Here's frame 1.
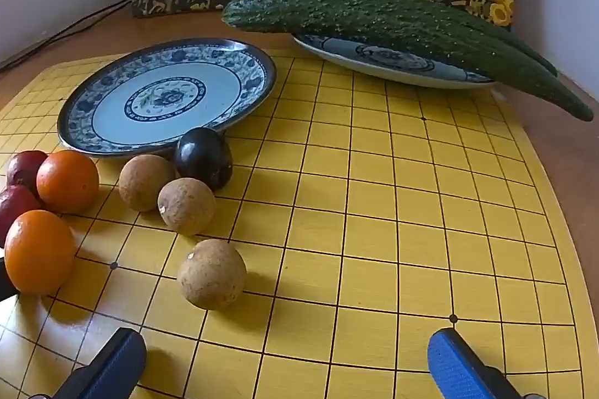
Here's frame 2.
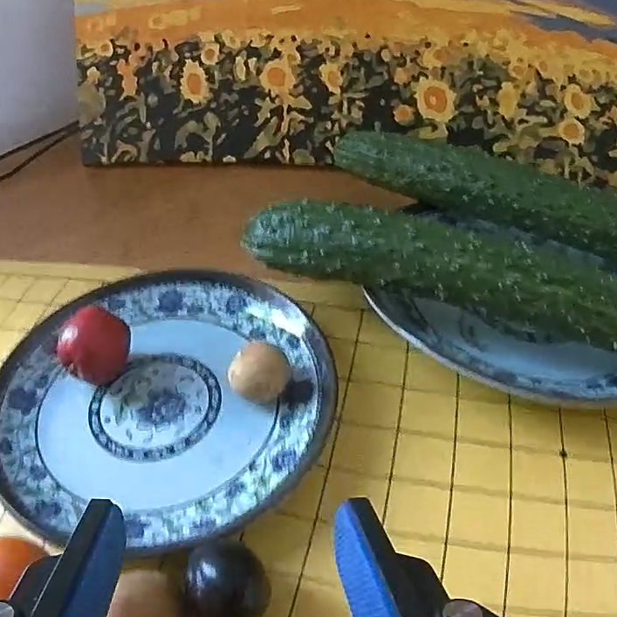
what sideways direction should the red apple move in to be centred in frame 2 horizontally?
Right
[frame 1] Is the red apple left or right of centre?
Left
